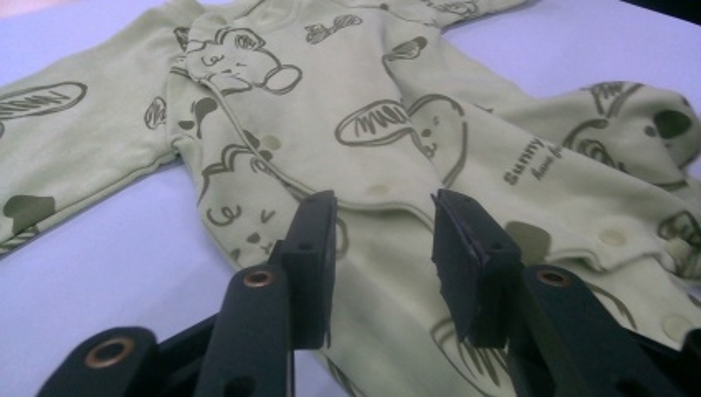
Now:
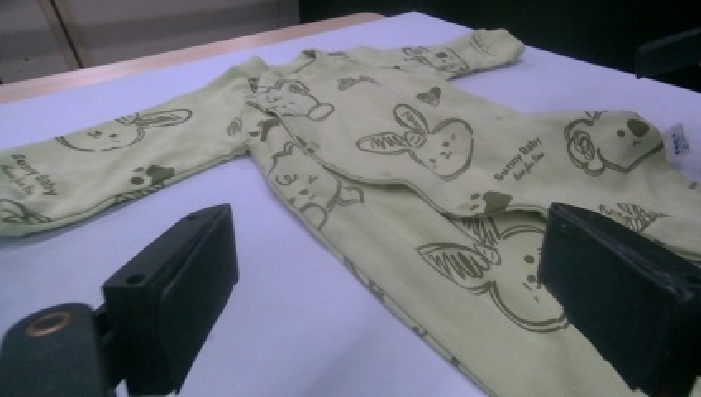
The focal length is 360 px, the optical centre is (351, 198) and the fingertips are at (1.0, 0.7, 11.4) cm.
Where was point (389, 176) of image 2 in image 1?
[383, 194]
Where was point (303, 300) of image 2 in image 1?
out of view
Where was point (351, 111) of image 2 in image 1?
[326, 79]
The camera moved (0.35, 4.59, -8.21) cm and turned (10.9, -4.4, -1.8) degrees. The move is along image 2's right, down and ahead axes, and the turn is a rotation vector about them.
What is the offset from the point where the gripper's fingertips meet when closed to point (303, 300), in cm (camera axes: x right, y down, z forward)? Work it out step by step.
Match in image 1: out of view, so can't triangulate
Estimated depth ~ 17.6 cm
Right of the camera = (x - centre x) * depth / focal length = (303 - 351) * 17.6 / 360 = -2.3 cm
Down from the camera = (y - centre y) * depth / focal length = (300 - 198) * 17.6 / 360 = 5.0 cm
From the fingertips = (right, down, depth) - fingertips = (-2.3, 5.0, 17.6) - (1.0, 0.7, 11.4) = (-3.3, 4.3, 6.2) cm
Would the fingertips close on that exact spot? no
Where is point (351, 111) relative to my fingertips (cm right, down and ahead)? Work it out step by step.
Match in image 1: (326, 79)
Lens distortion: small
Without the rotation = (326, 79) rotated by (-10.9, 4.4, 1.8) degrees = (357, 151)
Parallax in y = 151 - 111 = 40 px
Pixels from centre = 151 - 198 = -47 px
Depth = (focal length * move down - pixels from centre * move ahead) / parallax = (360 * 4.59 - (-47) * (-8.21)) / 40 = (1652.4 - 385.87) / 40 = 1266.53 / 40 = 31.7 cm
Right of the camera = (x - centre x) * depth / focal length = (351 - 351) * 31.7 / 360 = 0.0 cm
Down from the camera = (y - centre y) * depth / focal length = (111 - 198) * 31.7 / 360 = -7.7 cm
From the fingertips = (right, down, depth) - fingertips = (0.0, -7.7, 31.7) - (1.0, 0.7, 11.4) = (-1.0, -8.4, 20.3) cm
Would the fingertips close on that exact spot? no
